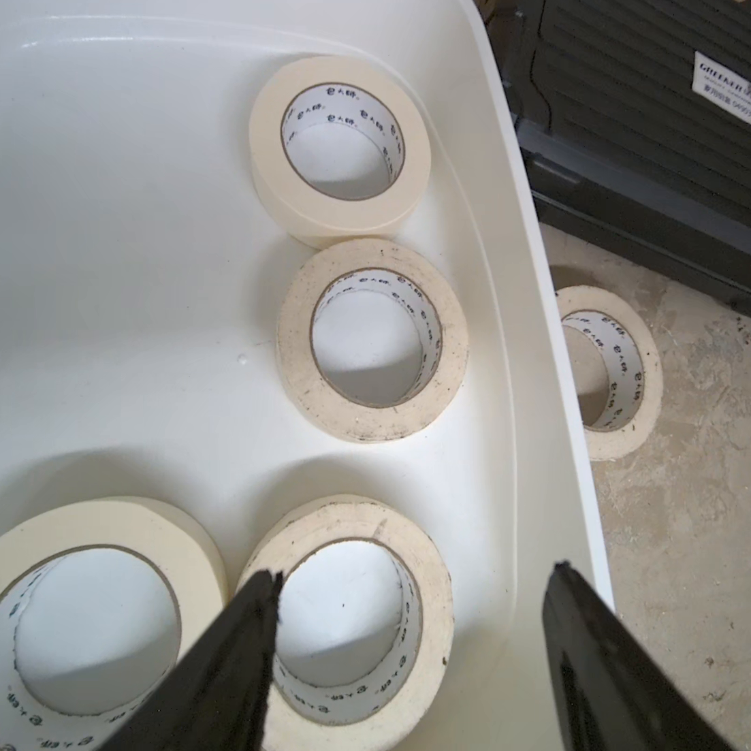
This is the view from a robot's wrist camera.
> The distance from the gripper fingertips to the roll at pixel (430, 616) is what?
176 mm.
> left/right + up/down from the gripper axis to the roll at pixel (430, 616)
5 mm to the right, then 148 mm down.
